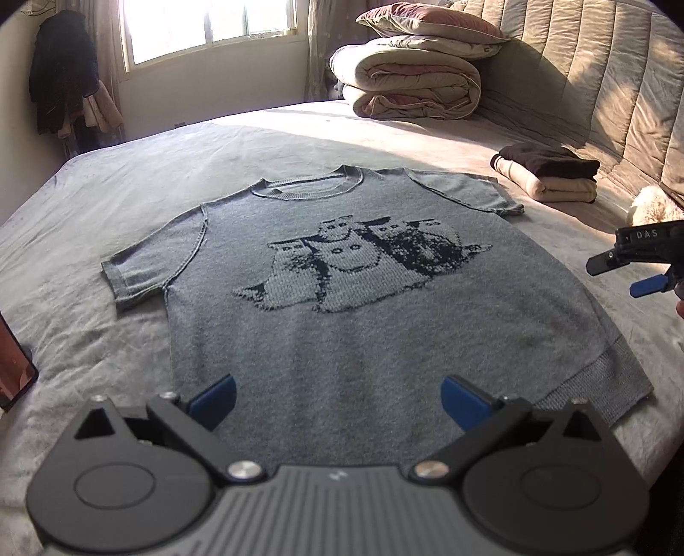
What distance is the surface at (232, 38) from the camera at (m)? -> 1.773 m
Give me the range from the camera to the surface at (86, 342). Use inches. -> 10.7 in
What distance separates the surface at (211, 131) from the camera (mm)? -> 1044 mm
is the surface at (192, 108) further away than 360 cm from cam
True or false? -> false
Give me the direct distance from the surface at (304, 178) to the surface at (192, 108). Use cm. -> 221.1 cm
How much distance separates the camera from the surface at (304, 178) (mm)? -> 548 mm
